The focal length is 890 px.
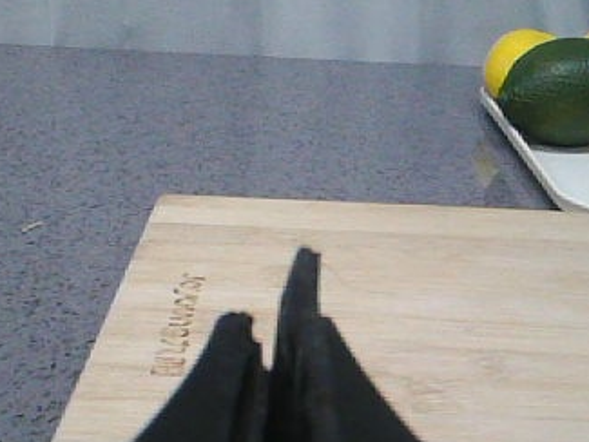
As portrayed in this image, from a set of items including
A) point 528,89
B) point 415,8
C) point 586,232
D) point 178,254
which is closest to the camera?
point 178,254

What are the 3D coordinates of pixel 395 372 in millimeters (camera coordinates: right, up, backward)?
(32, -47, -282)

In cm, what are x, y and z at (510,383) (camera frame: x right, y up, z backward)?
(6.7, -5.0, -27.9)

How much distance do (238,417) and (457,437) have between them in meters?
0.17

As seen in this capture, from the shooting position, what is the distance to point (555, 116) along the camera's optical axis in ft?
1.74

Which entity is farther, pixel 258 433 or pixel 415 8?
pixel 415 8

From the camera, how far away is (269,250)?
0.36m

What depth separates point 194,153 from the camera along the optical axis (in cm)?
52.4

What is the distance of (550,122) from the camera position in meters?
0.53

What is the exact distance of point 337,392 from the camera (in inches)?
3.81

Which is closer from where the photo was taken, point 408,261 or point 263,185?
point 408,261

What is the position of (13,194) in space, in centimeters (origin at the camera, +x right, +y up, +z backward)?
(-14.3, 1.3, -45.1)

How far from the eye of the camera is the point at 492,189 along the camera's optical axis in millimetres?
489

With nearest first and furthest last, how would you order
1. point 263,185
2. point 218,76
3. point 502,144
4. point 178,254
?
point 178,254
point 263,185
point 502,144
point 218,76

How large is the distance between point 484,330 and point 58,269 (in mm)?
178

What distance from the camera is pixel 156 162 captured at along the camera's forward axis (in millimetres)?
507

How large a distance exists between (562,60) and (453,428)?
0.33 metres

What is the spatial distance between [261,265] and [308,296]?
22.1 centimetres

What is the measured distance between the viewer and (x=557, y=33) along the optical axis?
77.7 cm

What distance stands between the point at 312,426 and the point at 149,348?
0.20m

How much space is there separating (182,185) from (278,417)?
0.36m

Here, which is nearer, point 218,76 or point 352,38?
point 218,76

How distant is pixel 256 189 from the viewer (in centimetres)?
47.4
